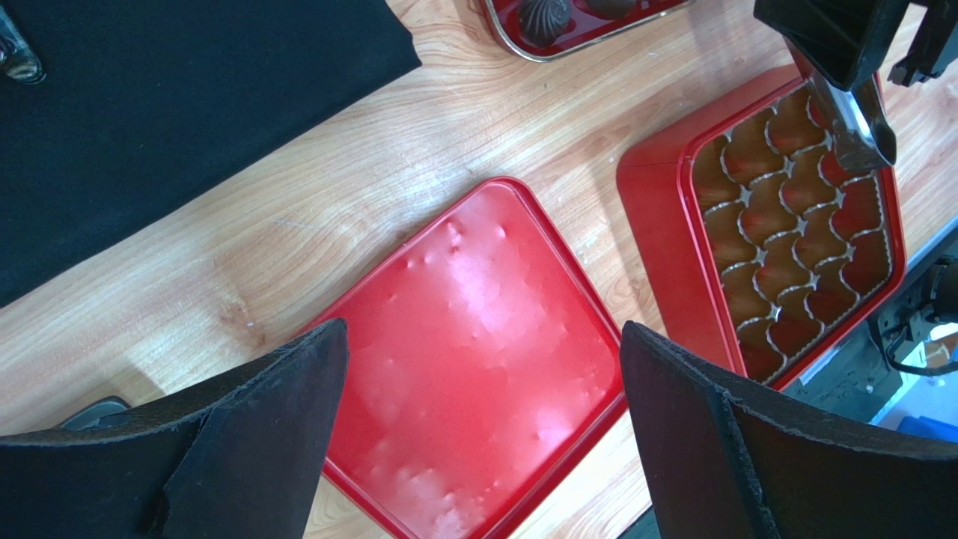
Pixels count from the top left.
In the camera view, which way is the red lid near (x=483, y=401) from the red box near (x=653, y=177): left or right? Return JSON.
=> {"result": "left"}
The red box near (x=653, y=177) is the goal: which vertical direction on screen gets the red lid near (x=483, y=401) there? Return JSON.
=> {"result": "up"}
After a forward step of 10 cm, would the gripper's fingertips sit short of the red lid near (x=483, y=401)? Return JSON.
=> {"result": false}
Hey, if I nudge the gripper 20 cm forward, are the fingertips going to end up short of the red box near (x=653, y=177)? Return JSON.
=> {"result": false}
